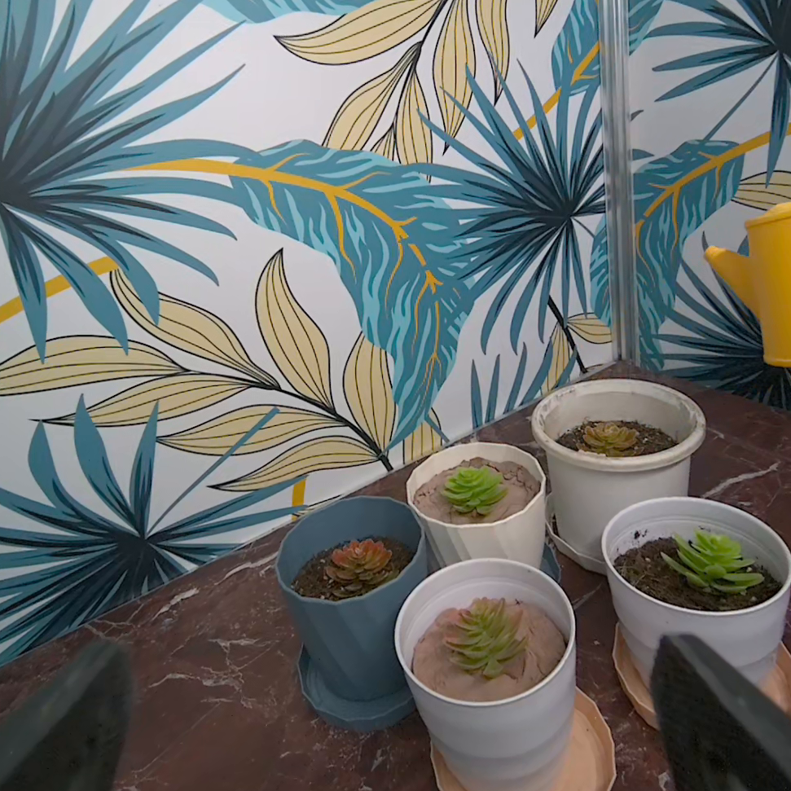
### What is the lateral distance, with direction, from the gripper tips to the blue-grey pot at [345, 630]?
left by 3.6 centimeters

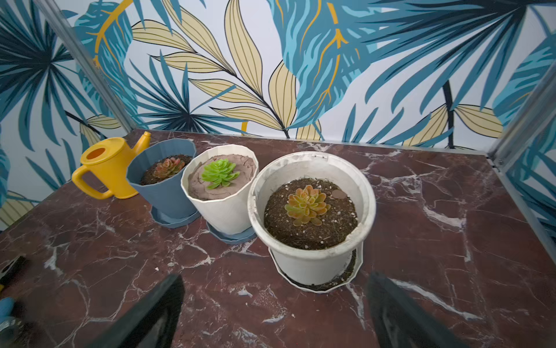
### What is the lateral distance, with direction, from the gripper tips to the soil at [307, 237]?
right by 4.6 centimeters

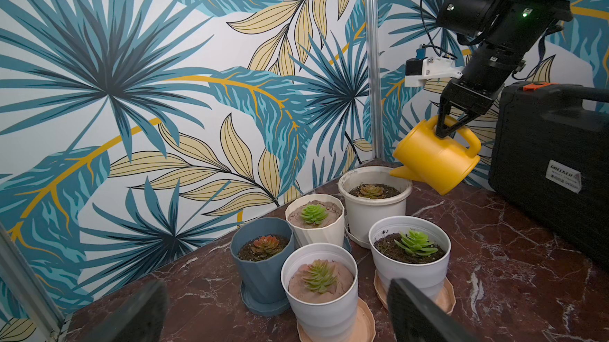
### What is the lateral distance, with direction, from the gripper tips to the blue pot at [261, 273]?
left by 2.8 centimeters

